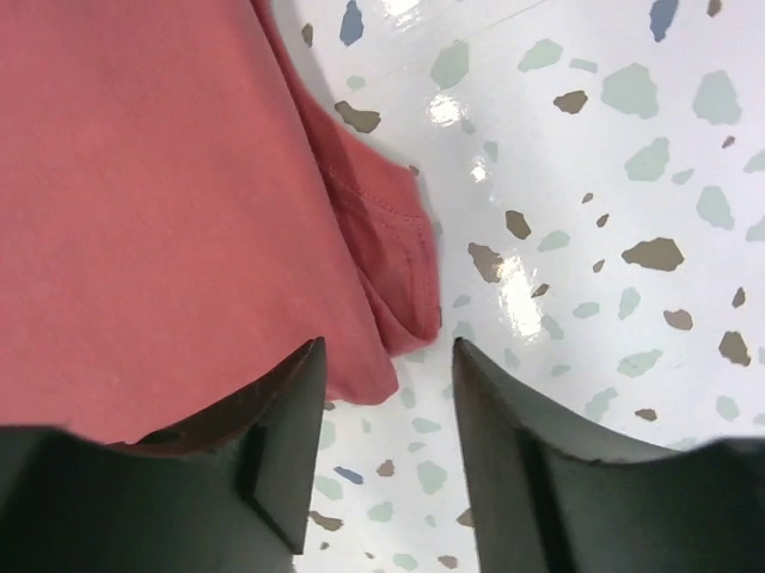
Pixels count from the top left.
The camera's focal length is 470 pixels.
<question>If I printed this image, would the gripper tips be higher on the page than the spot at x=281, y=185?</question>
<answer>No</answer>
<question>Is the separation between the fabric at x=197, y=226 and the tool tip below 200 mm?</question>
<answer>Yes</answer>
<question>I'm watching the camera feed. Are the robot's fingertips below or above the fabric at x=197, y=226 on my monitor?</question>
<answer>Below</answer>
